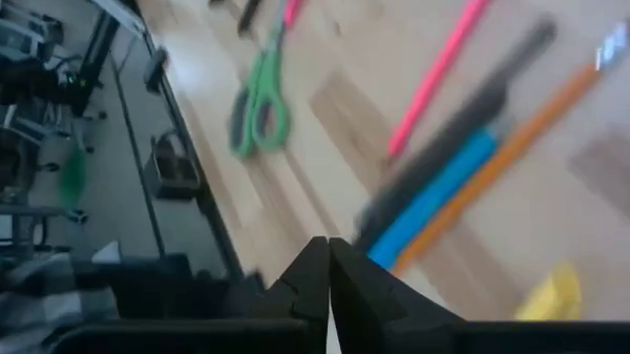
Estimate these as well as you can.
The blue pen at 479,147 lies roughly 4.7 inches from the fingertips.
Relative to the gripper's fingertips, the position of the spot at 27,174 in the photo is higher.
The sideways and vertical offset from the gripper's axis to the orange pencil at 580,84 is 4.9 inches to the right and 1.8 inches up.
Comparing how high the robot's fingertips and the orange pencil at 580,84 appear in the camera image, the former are lower.
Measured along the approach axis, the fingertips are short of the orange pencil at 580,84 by 2.9 inches.
